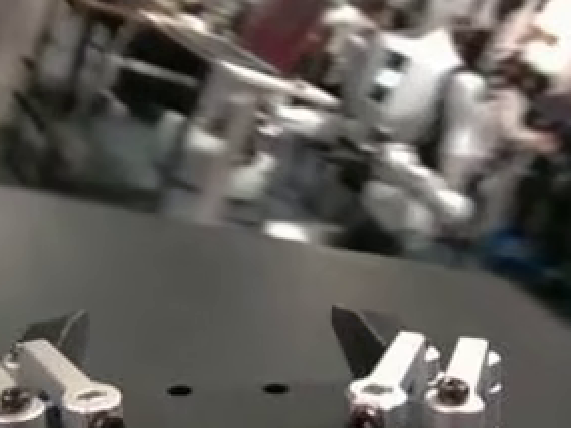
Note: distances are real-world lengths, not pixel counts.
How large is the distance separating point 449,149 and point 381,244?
482 mm

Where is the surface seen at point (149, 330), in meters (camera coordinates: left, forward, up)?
(0.095, 0.460, -0.081)

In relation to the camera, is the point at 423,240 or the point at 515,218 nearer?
the point at 423,240

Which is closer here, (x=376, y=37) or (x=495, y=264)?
(x=376, y=37)

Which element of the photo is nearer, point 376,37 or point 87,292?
point 87,292

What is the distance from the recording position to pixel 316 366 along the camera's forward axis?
51.5 centimetres

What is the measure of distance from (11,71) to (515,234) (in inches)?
110.99

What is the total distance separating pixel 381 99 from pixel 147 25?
2.491 ft

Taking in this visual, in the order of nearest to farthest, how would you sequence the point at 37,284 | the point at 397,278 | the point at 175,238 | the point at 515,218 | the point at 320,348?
the point at 37,284
the point at 320,348
the point at 175,238
the point at 397,278
the point at 515,218

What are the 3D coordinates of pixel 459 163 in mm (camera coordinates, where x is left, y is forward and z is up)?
(-501, 2020, 151)

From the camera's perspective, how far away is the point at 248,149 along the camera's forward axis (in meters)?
2.17

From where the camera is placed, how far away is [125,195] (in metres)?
2.72

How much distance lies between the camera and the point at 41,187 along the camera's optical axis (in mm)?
2410

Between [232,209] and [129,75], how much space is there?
1362 mm

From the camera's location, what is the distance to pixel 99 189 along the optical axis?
268.9cm

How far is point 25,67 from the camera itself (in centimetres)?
221.1

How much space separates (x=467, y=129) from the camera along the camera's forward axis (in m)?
1.99

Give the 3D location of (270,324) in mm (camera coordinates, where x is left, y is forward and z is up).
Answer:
(14, 544, -88)

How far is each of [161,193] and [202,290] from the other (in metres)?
2.17

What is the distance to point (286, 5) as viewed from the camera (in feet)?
6.43

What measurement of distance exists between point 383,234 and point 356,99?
48.4 centimetres

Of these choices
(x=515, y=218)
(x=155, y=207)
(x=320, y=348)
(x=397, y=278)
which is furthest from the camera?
(x=515, y=218)

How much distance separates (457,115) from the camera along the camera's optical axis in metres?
1.99
